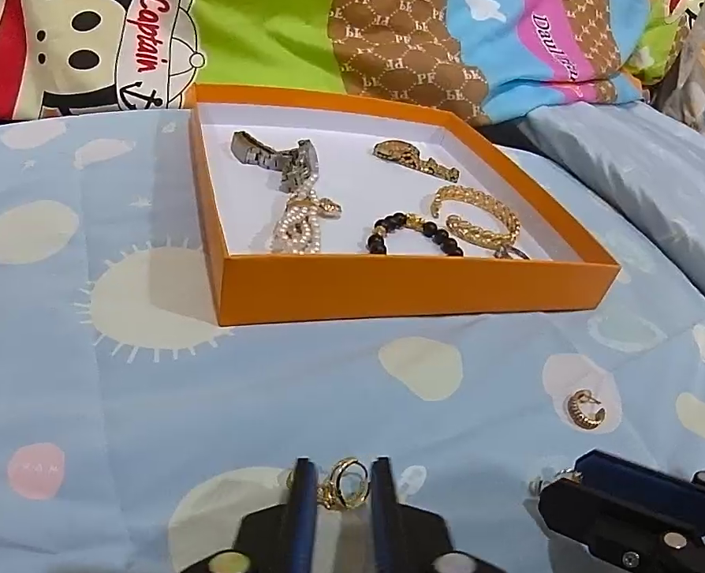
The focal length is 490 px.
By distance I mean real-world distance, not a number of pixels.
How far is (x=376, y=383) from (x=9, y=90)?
0.377 metres

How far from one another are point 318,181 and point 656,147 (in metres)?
0.494

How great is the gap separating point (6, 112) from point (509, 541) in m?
0.440

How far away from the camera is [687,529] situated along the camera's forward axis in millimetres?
96

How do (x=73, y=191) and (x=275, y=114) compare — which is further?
(x=275, y=114)

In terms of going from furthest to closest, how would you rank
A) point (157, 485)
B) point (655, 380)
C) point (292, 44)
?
point (292, 44) > point (655, 380) > point (157, 485)

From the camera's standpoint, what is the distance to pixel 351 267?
174 millimetres

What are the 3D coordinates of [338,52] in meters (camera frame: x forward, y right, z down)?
(0.431, -0.012, -0.226)

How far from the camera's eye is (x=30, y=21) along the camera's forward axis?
286 mm

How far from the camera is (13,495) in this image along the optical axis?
0.341ft

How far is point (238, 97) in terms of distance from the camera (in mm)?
314

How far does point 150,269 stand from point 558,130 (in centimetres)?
42.2

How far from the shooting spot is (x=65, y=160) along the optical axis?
0.789 feet

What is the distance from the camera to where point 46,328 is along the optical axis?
0.152 metres

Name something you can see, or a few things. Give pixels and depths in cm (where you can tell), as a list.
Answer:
- orange box [406,295]: 19.3 cm
- gold hoop earring [585,406]
- gold ring [344,483]

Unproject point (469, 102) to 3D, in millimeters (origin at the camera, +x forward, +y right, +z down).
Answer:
(449, 115, -183)

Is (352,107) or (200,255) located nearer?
(200,255)

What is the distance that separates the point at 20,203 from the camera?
203mm
